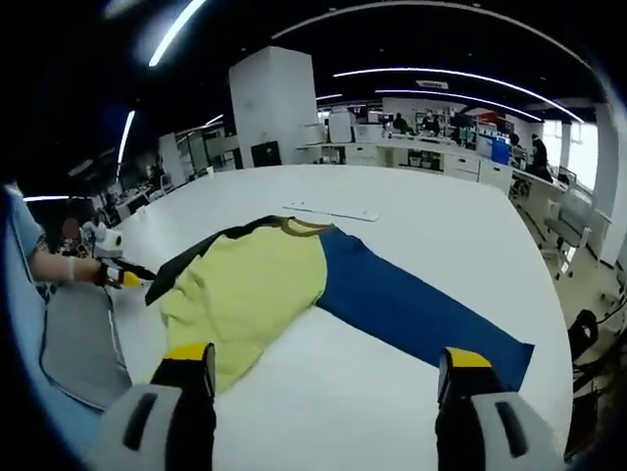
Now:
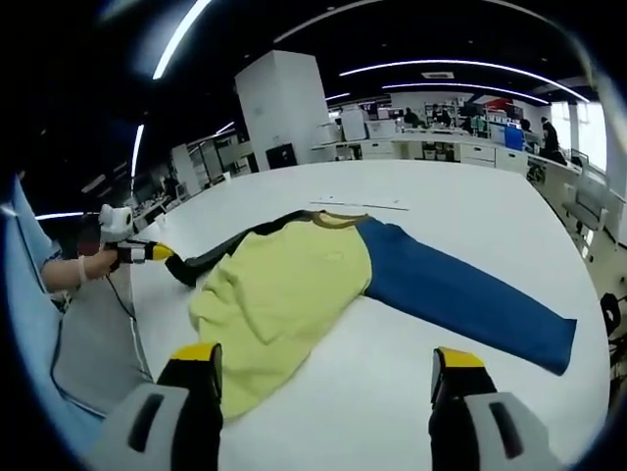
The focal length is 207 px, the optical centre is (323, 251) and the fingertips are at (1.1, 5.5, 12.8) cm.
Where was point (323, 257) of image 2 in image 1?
[284, 264]
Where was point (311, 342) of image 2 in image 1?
[262, 345]
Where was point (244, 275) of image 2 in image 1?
[211, 277]
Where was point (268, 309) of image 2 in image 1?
[230, 311]
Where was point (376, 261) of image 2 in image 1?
[332, 272]
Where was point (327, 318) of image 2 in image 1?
[280, 324]
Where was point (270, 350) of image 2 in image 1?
[227, 349]
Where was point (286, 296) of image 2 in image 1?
[246, 301]
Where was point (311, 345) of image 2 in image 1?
[262, 348]
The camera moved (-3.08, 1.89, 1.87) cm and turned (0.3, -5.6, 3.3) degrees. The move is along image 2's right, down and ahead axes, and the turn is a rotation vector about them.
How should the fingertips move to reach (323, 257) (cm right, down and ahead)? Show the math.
Same point in image 1: (284, 264)
Lens distortion: small
Without the rotation = (284, 264) rotated by (-0.3, 5.6, -3.3) degrees = (305, 267)
Disparity in x = 305 - 323 = -18 px
Pixels from centre = 305 - 323 = -18 px
Depth = (focal length * move right - pixels from centre * move ahead) / disparity = (207 * (-3.08) - (-18) * 1.87) / (-18) = (-637.56 - (-33.66)) / (-18) = -603.9 / (-18) = 33.5 cm
Right of the camera = (x - centre x) * depth / focal length = (323 - 323) * 33.5 / 207 = 0.0 cm
Down from the camera = (y - centre y) * depth / focal length = (257 - 251) * 33.5 / 207 = 1.0 cm
From the fingertips = (right, down, depth) - fingertips = (0.0, 1.0, 33.5) - (1.1, 5.5, 12.8) = (-1.1, -4.5, 20.7) cm
Between the fingers? no
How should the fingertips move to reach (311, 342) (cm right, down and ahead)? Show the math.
Same point in image 1: (262, 345)
Lens distortion: too large to triangulate
Depth ~ 21.1 cm
Right of the camera ~ -1.4 cm
Down from the camera ~ 10.1 cm
From the fingertips = (right, down, depth) - fingertips = (-1.4, 10.1, 21.1) - (1.1, 5.5, 12.8) = (-2.5, 4.6, 8.3) cm
Between the fingers? no
